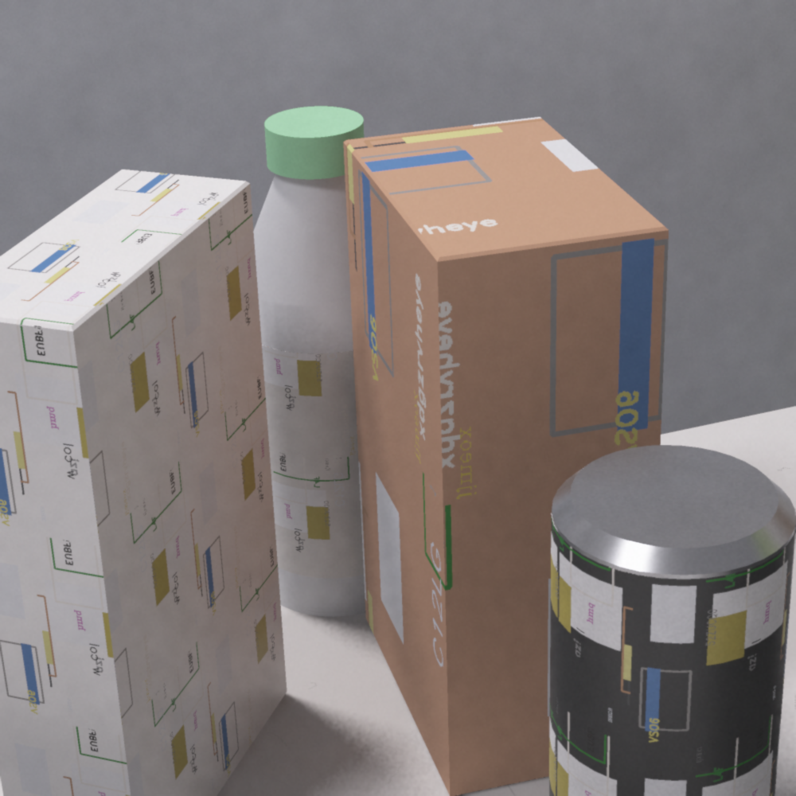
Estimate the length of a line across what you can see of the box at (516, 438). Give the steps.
Physical span: about 18.9 cm
Opposite edges: (502, 122), (533, 778)
Span in the image = sqrt((533 - 502)^2 + (778 - 122)^2) = 657 px
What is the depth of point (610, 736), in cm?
39.6
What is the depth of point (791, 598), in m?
0.596
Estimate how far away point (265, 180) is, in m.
0.976
